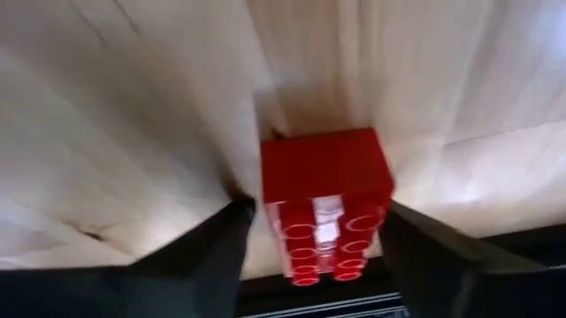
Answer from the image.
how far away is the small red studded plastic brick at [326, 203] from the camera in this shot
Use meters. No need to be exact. 0.07 m
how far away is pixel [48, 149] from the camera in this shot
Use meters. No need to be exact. 0.07 m
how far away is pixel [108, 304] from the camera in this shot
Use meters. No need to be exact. 0.04 m
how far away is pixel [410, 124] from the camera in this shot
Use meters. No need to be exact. 0.08 m
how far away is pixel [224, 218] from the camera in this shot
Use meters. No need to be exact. 0.09 m
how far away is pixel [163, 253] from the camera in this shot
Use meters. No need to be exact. 0.06 m
